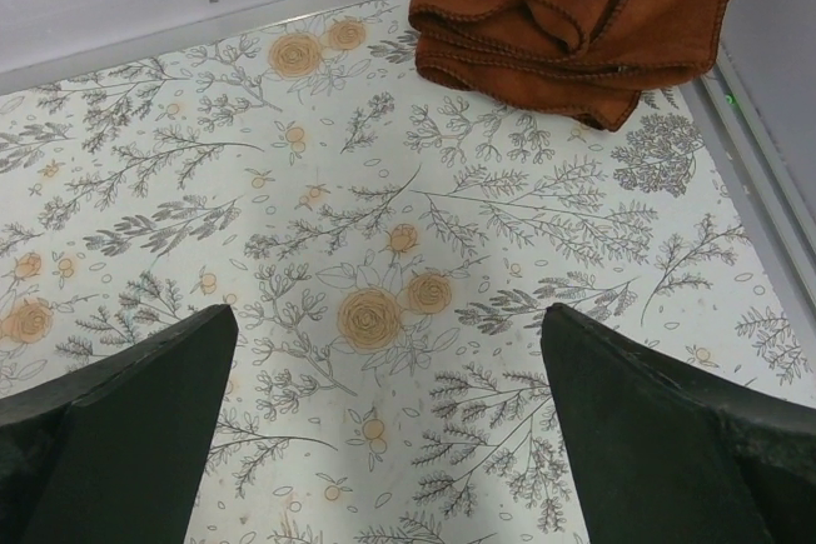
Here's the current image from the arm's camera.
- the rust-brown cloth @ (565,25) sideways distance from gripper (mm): right: 108
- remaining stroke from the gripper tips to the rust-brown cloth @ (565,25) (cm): 23.3
